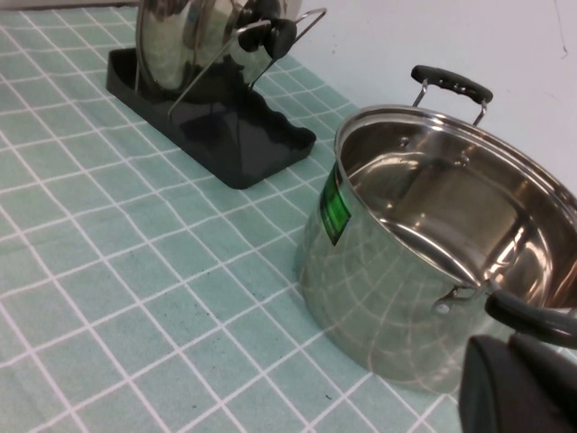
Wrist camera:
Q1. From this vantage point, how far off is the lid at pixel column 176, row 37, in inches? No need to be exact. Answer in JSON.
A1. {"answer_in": 20}

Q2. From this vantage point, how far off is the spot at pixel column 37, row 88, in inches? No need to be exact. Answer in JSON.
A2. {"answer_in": 21}

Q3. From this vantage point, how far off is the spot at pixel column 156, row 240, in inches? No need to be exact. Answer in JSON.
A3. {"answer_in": 18}

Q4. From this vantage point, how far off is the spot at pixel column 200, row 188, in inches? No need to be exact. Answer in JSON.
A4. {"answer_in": 20}

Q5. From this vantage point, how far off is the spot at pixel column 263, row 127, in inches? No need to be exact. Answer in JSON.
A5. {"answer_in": 25}

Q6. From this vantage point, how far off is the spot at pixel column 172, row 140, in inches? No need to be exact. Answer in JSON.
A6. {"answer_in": 22}

